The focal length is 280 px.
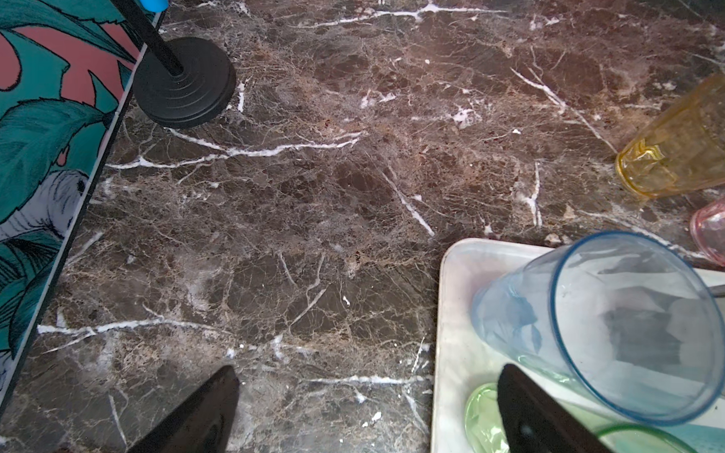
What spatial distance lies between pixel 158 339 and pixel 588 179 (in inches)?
18.33

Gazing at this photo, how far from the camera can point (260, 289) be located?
0.278 m

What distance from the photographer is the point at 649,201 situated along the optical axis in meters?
0.300

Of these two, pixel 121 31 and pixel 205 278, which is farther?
pixel 121 31

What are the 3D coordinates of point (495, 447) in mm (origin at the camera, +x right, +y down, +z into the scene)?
(110, 170, 234)

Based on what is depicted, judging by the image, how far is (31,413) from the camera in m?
0.252

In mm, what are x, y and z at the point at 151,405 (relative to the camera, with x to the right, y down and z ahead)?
(-184, 147, 253)

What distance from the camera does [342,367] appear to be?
0.852 feet

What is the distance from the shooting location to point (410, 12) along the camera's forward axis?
369 millimetres

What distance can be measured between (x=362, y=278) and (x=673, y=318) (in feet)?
0.694

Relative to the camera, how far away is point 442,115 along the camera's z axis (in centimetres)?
32.9

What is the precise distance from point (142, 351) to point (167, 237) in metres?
0.101

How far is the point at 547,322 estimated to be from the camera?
13.5cm

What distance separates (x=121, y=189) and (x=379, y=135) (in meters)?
0.285

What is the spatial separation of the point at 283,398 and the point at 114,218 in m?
0.246

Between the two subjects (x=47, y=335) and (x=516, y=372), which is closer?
(x=516, y=372)

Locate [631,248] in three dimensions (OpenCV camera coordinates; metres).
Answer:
(0.144, 0.011, 0.148)

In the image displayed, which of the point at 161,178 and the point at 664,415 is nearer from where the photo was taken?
the point at 664,415

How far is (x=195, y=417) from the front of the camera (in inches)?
2.95

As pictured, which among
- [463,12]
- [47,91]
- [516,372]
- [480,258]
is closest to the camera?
[516,372]

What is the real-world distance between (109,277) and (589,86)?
570 mm

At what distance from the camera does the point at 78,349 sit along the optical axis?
0.868 feet

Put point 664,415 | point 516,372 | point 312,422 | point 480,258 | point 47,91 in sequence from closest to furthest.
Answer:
point 516,372 → point 664,415 → point 312,422 → point 480,258 → point 47,91
